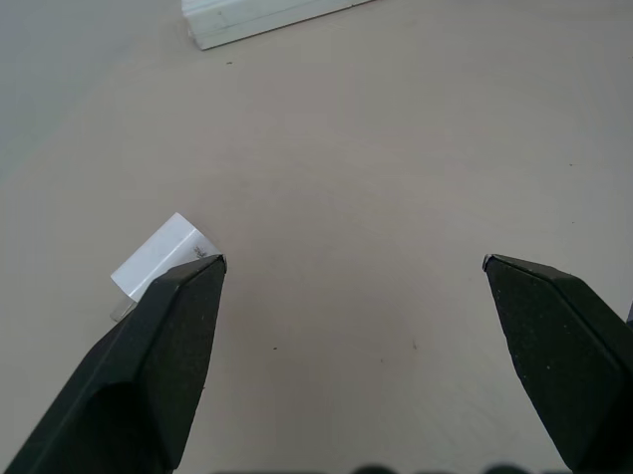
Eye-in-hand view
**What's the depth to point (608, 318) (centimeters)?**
The depth is 6.6 centimeters.

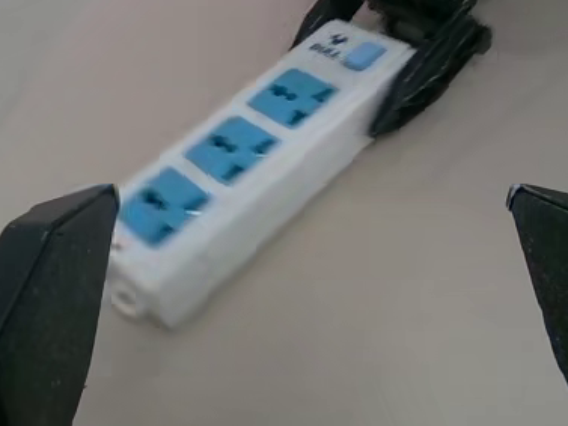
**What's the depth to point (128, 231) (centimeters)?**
The depth is 24.4 centimeters.

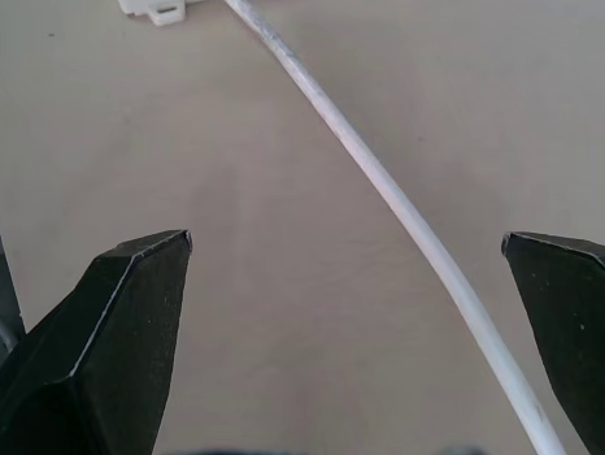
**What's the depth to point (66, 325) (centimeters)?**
The depth is 6.4 centimeters.

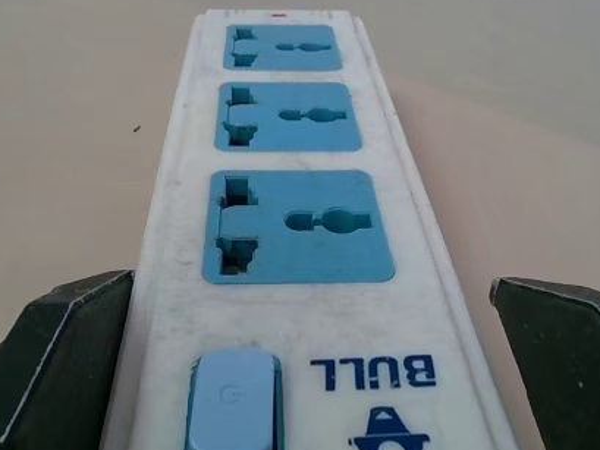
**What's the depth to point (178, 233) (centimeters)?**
The depth is 10.4 centimeters.

